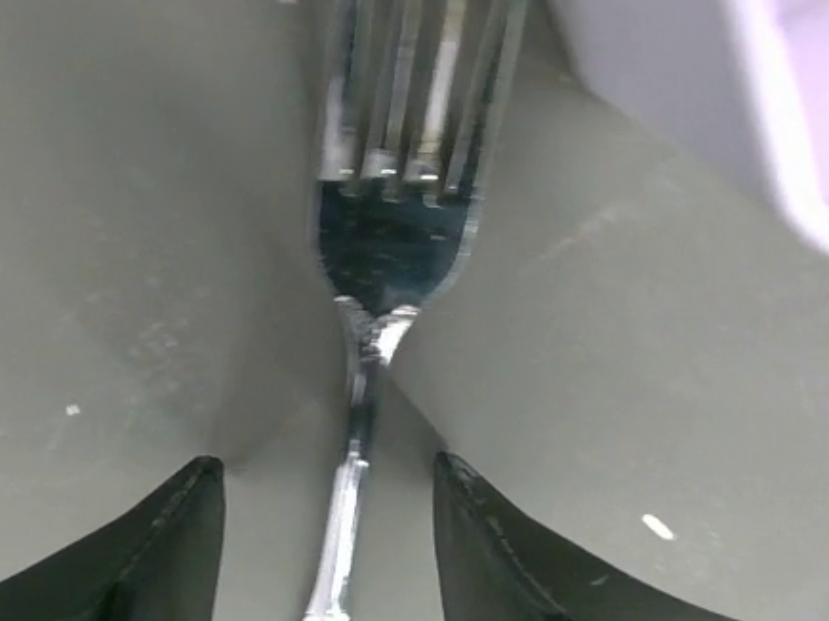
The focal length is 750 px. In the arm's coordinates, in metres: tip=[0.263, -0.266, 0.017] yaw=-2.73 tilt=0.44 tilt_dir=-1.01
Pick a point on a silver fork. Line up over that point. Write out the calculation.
Silver fork: pixel (355, 437)
Where the gripper would land: (325, 471)
Offset right in the picture: about 0.006 m
Offset up in the picture: about 0.008 m
Picture right, in the arm's axes = (cos(yaw), sin(yaw)) = (cos(-2.73), sin(-2.73)) = (-0.916, -0.400)
Picture up, in the arm's axes = (-sin(yaw), cos(yaw)) = (0.400, -0.916)
Move = offset right * picture right + offset up * picture up = 0.006 * (-0.916, -0.400) + 0.008 * (0.400, -0.916) = (-0.002, -0.010) m
Target = tip + move = (0.263, -0.266) + (-0.002, -0.010) = (0.261, -0.276) m
Distance to move = sqrt((-0.002)^2 + (-0.010)^2) = 0.010 m
Already lined up (within 0.02 m)? 0.010 < 0.02, so yes
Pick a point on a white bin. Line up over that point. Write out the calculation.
White bin: pixel (824, 94)
Where the gripper would land: (325, 471)
Offset right in the picture: about 0.075 m
Offset up in the picture: about 0.072 m
Picture right, in the arm's axes = (cos(yaw), sin(yaw)) = (cos(-2.73), sin(-2.73)) = (-0.916, -0.400)
Picture up, in the arm's axes = (-sin(yaw), cos(yaw)) = (0.400, -0.916)
Move = offset right * picture right + offset up * picture up = 0.075 * (-0.916, -0.400) + 0.072 * (0.400, -0.916) = (-0.040, -0.096) m
Target = tip + move = (0.263, -0.266) + (-0.040, -0.096) = (0.223, -0.362) m
Distance to move = sqrt((-0.040)^2 + (-0.096)^2) = 0.104 m
Already lined up (within 0.02 m)? 0.104 >= 0.02, so no
